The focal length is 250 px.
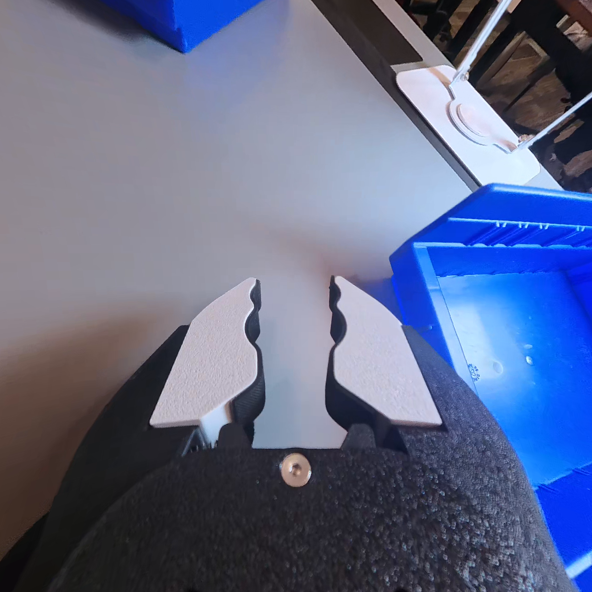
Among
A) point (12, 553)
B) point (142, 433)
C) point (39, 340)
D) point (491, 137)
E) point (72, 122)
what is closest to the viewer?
point (142, 433)

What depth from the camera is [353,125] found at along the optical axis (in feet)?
0.951

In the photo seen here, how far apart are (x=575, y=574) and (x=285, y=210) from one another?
0.286 meters

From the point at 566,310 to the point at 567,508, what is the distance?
0.210m

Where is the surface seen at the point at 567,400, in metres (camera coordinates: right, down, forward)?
(0.262, 0.101, 0.239)

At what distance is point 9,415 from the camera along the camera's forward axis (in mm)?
129

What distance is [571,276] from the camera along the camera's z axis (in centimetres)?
30.4

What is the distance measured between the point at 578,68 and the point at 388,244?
1.596 m

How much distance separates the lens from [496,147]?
0.359 m

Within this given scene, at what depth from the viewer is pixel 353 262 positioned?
225 mm

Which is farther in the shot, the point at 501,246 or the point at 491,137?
the point at 491,137

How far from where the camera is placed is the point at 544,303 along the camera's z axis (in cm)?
27.8

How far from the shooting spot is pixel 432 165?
30.8 cm

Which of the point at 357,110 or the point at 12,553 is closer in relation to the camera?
the point at 12,553

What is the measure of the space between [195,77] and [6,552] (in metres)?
0.358

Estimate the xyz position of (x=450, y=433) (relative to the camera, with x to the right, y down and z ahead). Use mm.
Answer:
(37, 33, 60)

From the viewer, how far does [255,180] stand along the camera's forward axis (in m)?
0.224
